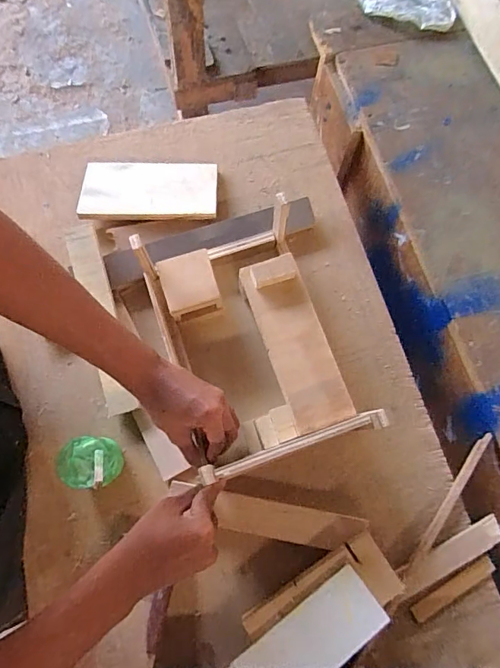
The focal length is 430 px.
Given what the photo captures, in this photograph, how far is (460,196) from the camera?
610mm

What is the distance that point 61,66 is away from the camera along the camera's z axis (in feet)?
5.57

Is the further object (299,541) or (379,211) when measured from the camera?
(379,211)

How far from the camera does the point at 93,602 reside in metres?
0.36

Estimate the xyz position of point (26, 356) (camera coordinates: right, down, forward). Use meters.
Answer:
(-0.294, 0.030, 0.562)

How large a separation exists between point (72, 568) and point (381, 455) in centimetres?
39.3

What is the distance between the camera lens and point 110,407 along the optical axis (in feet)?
1.75

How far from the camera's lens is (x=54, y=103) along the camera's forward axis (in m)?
1.64

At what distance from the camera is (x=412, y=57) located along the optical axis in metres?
0.70

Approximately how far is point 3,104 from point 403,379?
1822 millimetres

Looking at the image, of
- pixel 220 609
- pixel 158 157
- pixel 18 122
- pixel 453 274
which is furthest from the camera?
pixel 18 122

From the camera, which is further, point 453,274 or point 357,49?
point 357,49

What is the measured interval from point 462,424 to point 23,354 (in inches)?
23.32

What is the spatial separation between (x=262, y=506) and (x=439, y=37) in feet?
2.61

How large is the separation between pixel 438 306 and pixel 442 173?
0.20 m

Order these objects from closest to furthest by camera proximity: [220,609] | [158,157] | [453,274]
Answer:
1. [220,609]
2. [453,274]
3. [158,157]

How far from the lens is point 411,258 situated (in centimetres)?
63.3

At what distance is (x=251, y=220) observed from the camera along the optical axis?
0.60 meters

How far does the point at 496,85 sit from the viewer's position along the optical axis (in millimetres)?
688

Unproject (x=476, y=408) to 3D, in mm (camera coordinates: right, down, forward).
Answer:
(299, 98, 564)

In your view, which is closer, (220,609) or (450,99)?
(220,609)

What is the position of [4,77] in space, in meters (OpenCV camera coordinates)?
(-0.961, -1.003, 1.676)

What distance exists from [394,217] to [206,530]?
1.687 ft
